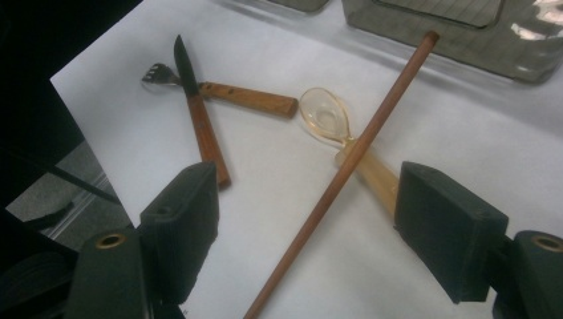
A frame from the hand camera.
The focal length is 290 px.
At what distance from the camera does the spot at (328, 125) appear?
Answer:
0.207m
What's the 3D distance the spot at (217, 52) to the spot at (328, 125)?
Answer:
0.159m
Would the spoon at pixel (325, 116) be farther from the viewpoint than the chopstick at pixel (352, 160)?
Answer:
yes
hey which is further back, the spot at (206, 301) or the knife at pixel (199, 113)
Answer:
the knife at pixel (199, 113)
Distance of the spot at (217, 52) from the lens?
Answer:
0.296m
